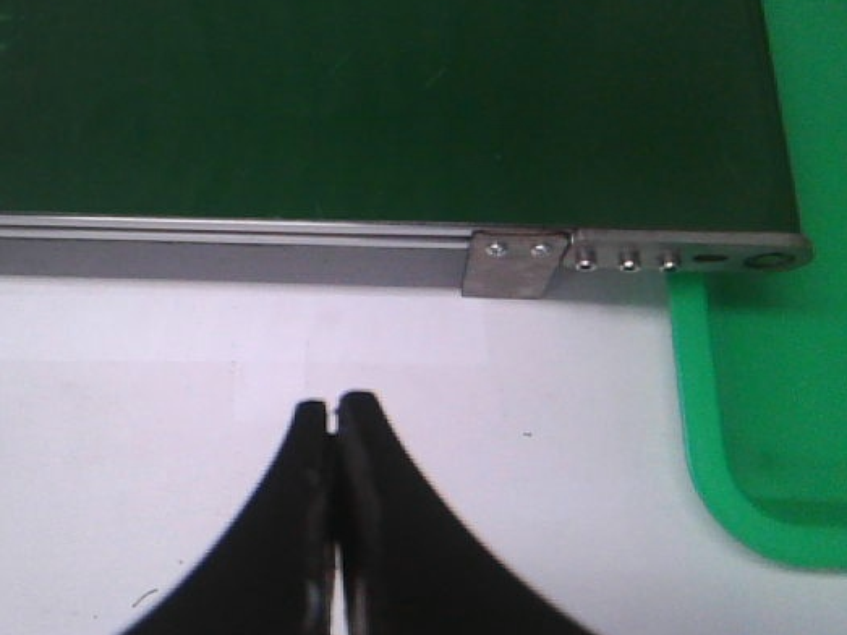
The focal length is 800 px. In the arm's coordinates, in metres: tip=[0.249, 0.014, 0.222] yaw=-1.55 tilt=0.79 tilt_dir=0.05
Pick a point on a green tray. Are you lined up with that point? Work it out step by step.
Green tray: at (765, 344)
Where the gripper would land if lowered straight down: (364, 539)
Error right in the picture ≈ 0.166 m
Error up in the picture ≈ 0.077 m
Picture right, in the arm's axes = (cos(yaw), sin(yaw)) = (cos(-1.55), sin(-1.55)) = (0.021, -1.000)
Picture up, in the arm's axes = (-sin(yaw), cos(yaw)) = (1.000, 0.021)
Move = error right * picture right + error up * picture up = 0.166 * (0.021, -1.000) + 0.077 * (1.000, 0.021) = (0.080, -0.164) m
Target = tip + move = (0.249, 0.014) + (0.080, -0.164) = (0.329, -0.150) m
Length of the move = sqrt(0.080^2 + (-0.164)^2) = 0.182 m
Lined up (within 0.02 m)? 0.182 >= 0.02, so no
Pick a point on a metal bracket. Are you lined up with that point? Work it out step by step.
Metal bracket: at (509, 263)
Where the gripper would land if lowered straight down: (364, 539)
Error right in the picture ≈ 0.059 m
Error up in the picture ≈ 0.100 m
Picture right, in the arm's axes = (cos(yaw), sin(yaw)) = (cos(-1.55), sin(-1.55)) = (0.021, -1.000)
Picture up, in the arm's axes = (-sin(yaw), cos(yaw)) = (1.000, 0.021)
Move = error right * picture right + error up * picture up = 0.059 * (0.021, -1.000) + 0.100 * (1.000, 0.021) = (0.101, -0.057) m
Target = tip + move = (0.249, 0.014) + (0.101, -0.057) = (0.350, -0.043) m
Length of the move = sqrt(0.101^2 + (-0.057)^2) = 0.116 m
Lined up (within 0.02 m)? 0.116 >= 0.02, so no
